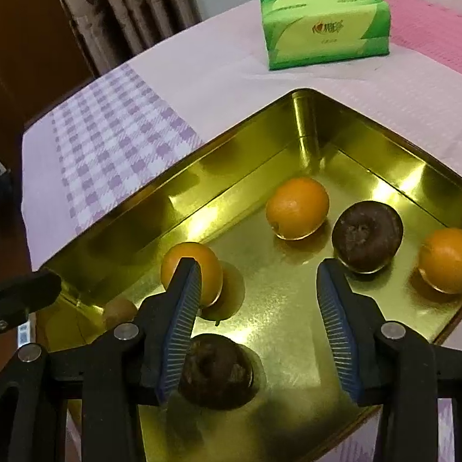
### Suppose the image is a map with north at the bottom. Is the green tissue pack north of the dark fruit at (367, 232)?
A: yes
B: no
B: no

### Sweeping a vertical line from the image's left edge toward its right, would it reach the orange at (297, 210) before the dark fruit at (367, 232)?
A: yes
B: no
A: yes

### Suppose the green tissue pack gets the label 'larger item' and the orange at (297, 210) gets 'smaller item'. Is that labeling mistaken?
A: no
B: yes
A: no

### If you guide a person sharing the camera's view toward the dark fruit at (367, 232) by clock directions, with 12 straight ahead, is it closer to 9 o'clock or 3 o'clock?
A: 3 o'clock
B: 9 o'clock
A: 3 o'clock

### Considering only the orange at (297, 210) and the green tissue pack, is the orange at (297, 210) in the background or the foreground?
A: the foreground
B: the background
A: the foreground

### Which of the green tissue pack or the orange at (297, 210) would be the wrong answer to 'which is bigger in real life?'
A: the orange
B: the green tissue pack
A: the orange

